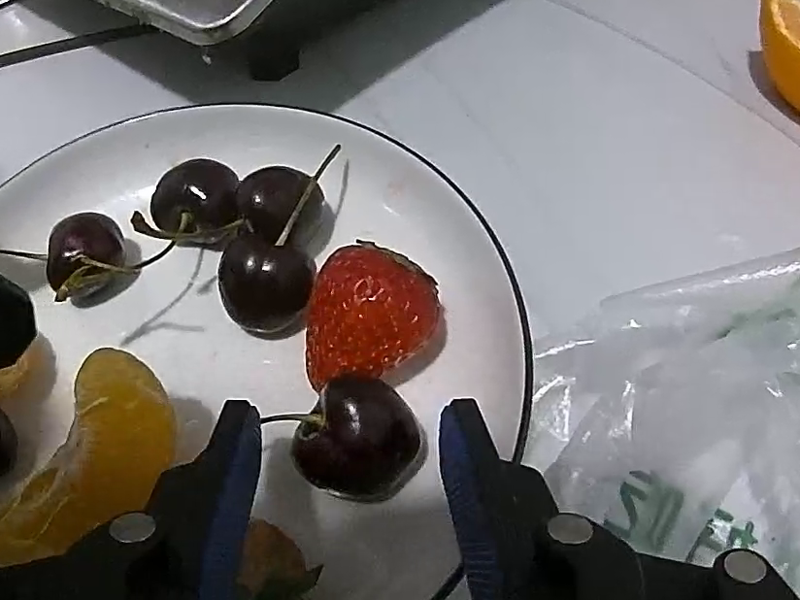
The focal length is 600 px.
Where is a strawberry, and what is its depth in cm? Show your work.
Position in the image: (376, 313)
Edges: (307, 324), (437, 293)
Apparent size = √((437 - 307)² + (324 - 293)²) = 134 px
Actual size ≈ 3.3 cm
Depth = focal length × actual size / apparent size = 600 × 3.3 / 134 = 14.8 cm
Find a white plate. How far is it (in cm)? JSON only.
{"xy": [392, 558], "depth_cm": 11.6}
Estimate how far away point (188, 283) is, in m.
0.18
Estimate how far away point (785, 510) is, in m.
0.12
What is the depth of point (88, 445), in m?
0.12
